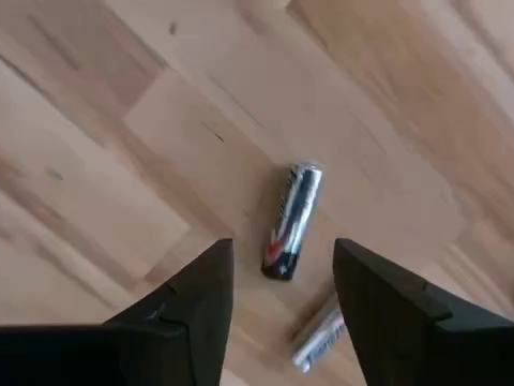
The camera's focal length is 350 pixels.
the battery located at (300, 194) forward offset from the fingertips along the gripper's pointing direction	0.033 m
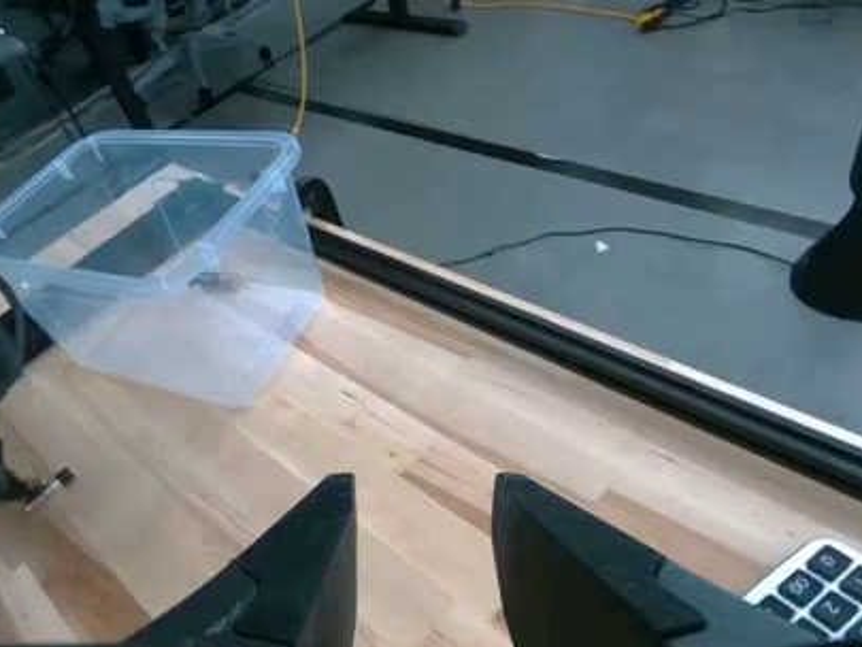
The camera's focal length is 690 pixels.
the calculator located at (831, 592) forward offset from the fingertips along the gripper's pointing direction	0.188 m
